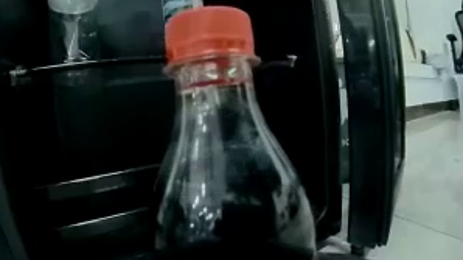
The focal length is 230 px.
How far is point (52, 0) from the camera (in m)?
0.215
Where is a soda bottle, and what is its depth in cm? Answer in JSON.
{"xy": [233, 252], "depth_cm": 6.2}
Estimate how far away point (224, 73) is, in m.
0.072
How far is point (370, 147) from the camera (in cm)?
23.7
